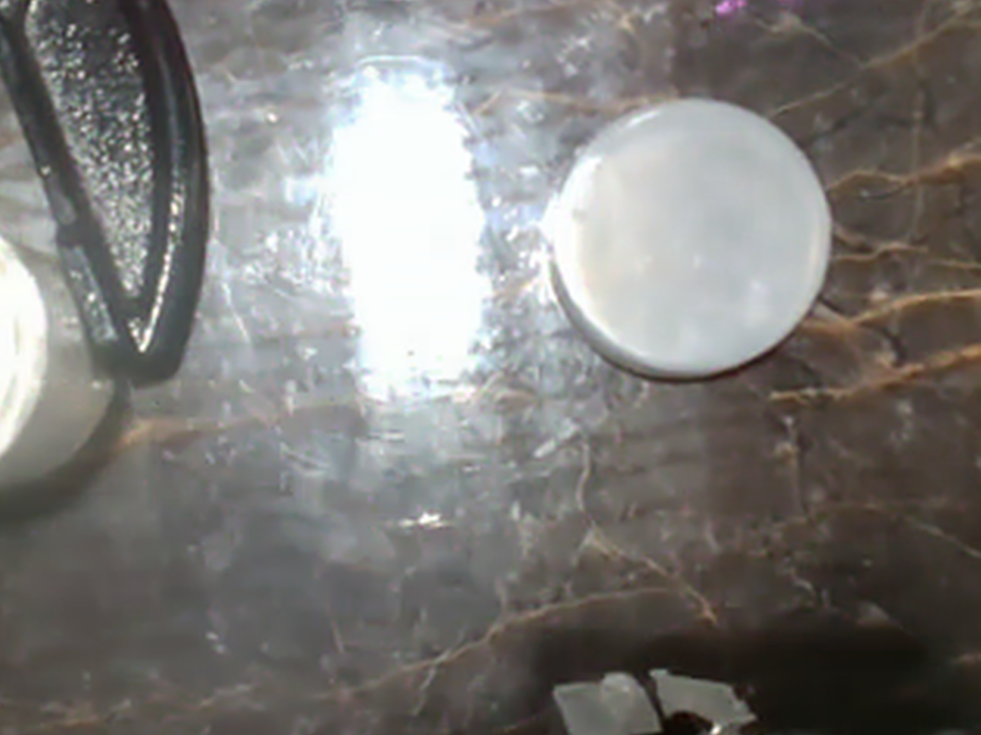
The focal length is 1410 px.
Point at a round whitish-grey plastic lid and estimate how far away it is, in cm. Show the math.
Location: (686, 219)
Endpoints: (549, 238), (829, 238)
Apparent size = 829 - 549 = 280 px
True size ≈ 6.3 cm
Distance from the camera = focal length * true size / apparent size = 1410 * 6.3 / 280 = 31.7 cm
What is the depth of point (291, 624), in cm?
33.9
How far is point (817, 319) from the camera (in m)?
0.338
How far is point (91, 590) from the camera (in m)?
0.340
